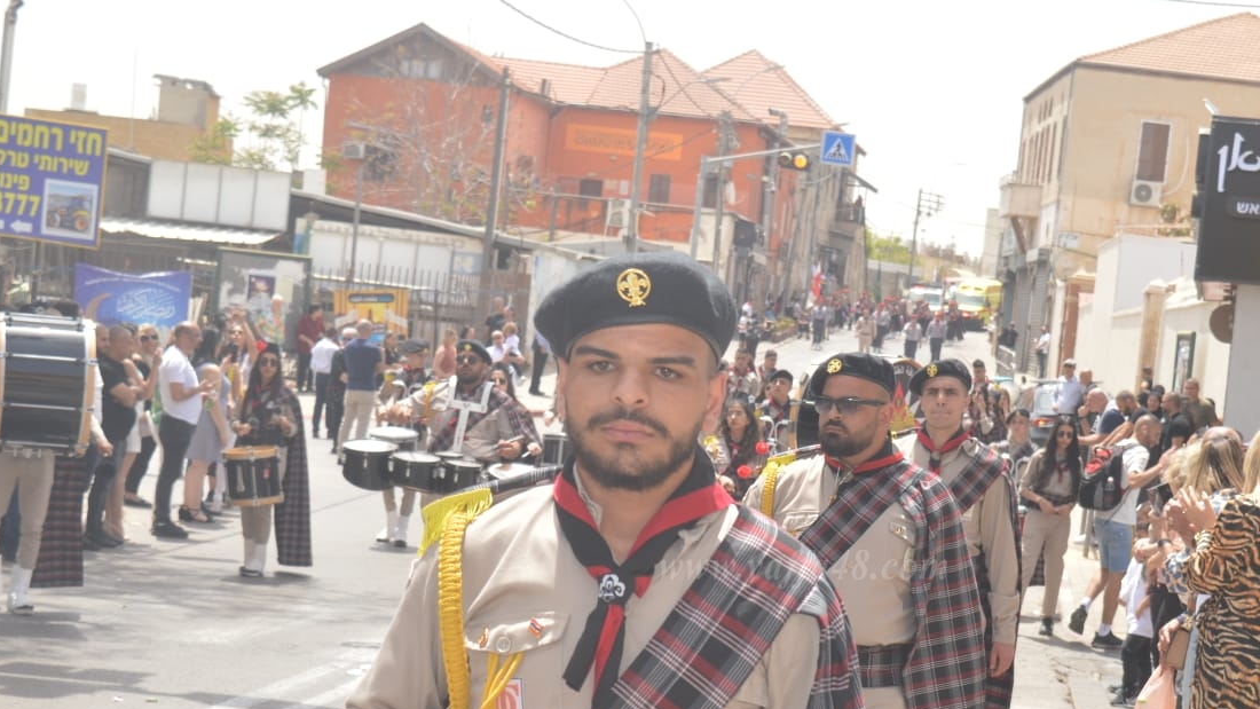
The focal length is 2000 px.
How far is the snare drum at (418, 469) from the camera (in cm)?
943.0
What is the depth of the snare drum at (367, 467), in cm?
925.8
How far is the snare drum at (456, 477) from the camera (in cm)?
975.8
